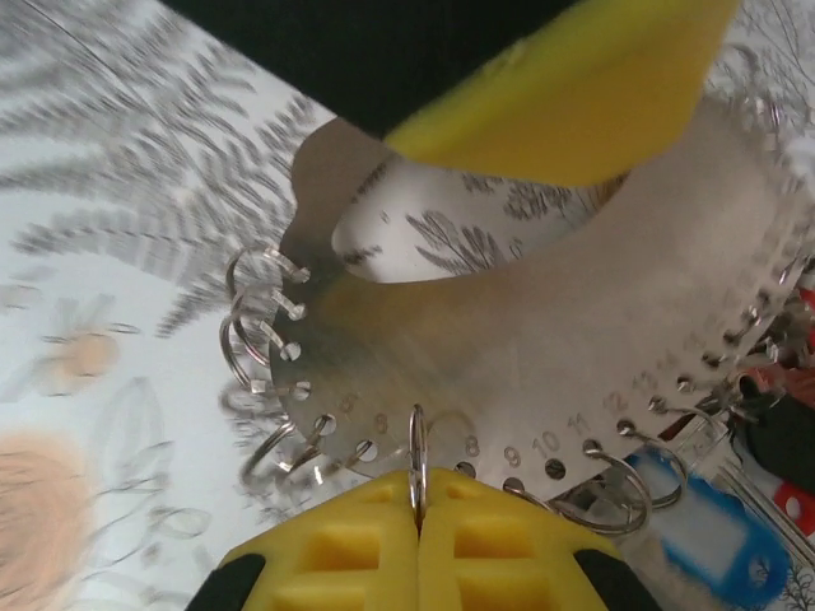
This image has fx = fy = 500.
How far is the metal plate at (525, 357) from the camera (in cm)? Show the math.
Actual size ≈ 13.6 cm
Edge pixels: (276, 318), (790, 290)
Size in the image = √((790 − 276)² + (318 − 290)²) = 515 px
Distance from the camera = focal length × actual size / size in the image = 500 × 13.6 / 515 = 13.2 cm
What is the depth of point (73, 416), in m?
0.117
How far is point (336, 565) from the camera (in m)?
0.071
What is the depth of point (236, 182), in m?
0.143
